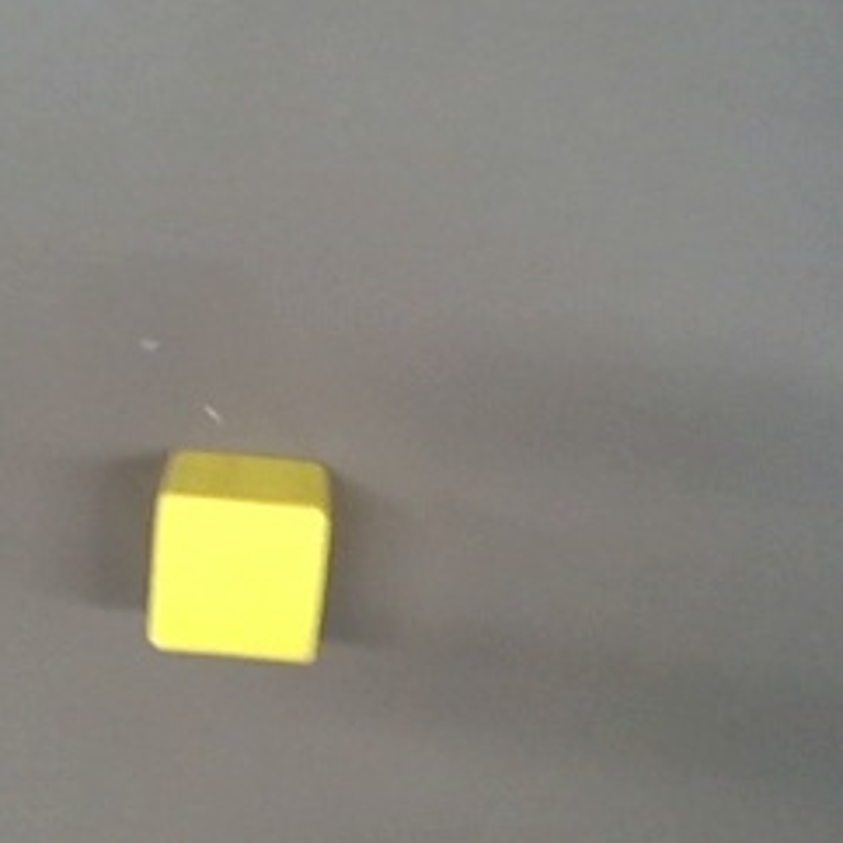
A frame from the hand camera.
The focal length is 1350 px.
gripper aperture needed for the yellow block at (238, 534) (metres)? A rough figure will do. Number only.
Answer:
0.05
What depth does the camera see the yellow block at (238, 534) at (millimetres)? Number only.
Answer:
394
